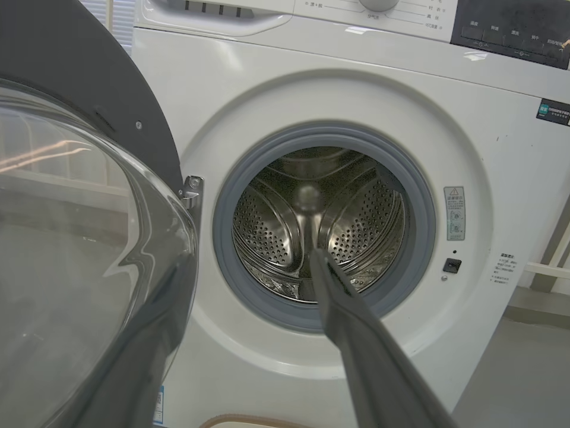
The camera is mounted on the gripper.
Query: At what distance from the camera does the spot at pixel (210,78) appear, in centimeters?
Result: Looks like 35 centimeters.
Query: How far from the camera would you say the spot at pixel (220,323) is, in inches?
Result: The camera is 18 inches from the spot at pixel (220,323).
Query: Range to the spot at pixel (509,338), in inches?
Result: About 44 inches from the camera.
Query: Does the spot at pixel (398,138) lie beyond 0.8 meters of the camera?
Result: nope
